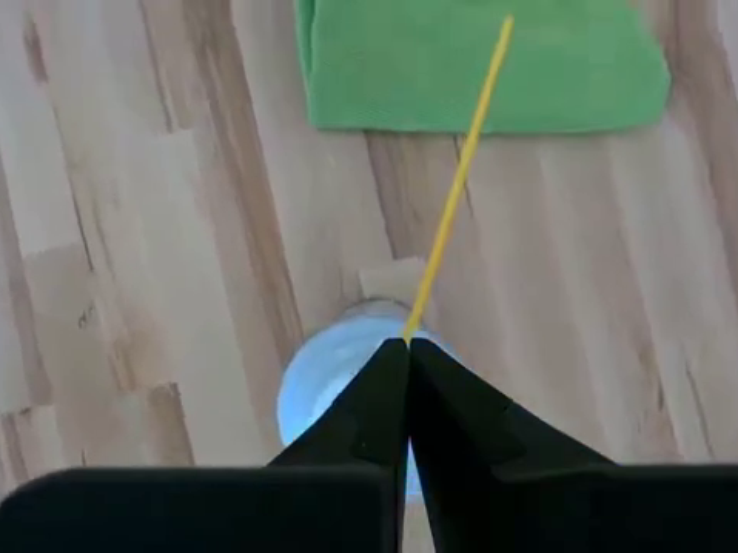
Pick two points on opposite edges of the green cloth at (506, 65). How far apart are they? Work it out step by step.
Real span ≈ 22.3 cm
Edge pixels: (302, 65), (664, 65)
Span in pixels = 664 − 302 = 362 px
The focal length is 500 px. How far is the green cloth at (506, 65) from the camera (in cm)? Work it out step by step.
Depth = focal length × real span ÷ span in pixels = 500 × 22.3 ÷ 362 = 30.8 cm
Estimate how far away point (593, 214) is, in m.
0.33
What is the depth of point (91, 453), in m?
0.34
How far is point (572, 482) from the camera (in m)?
0.04
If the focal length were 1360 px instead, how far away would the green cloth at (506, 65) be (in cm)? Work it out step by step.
Depth = focal length × real span ÷ span in pixels = 1360 × 22.3 ÷ 362 = 83.8 cm
